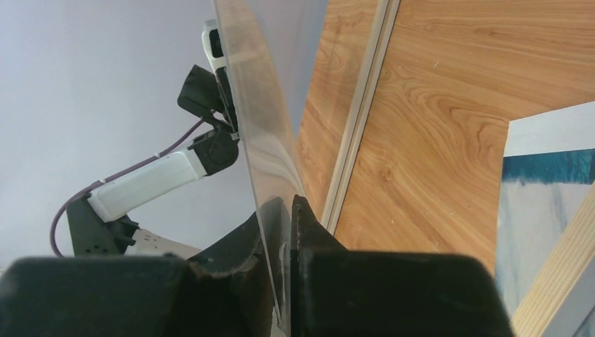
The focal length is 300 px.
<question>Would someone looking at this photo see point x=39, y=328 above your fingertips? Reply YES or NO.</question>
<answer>NO.</answer>
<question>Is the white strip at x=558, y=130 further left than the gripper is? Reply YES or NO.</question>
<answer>NO.</answer>
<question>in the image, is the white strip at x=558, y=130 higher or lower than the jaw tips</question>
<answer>The white strip at x=558, y=130 is higher in the image.</answer>
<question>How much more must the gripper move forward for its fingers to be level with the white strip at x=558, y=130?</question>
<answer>I'd say 0.050 m.</answer>
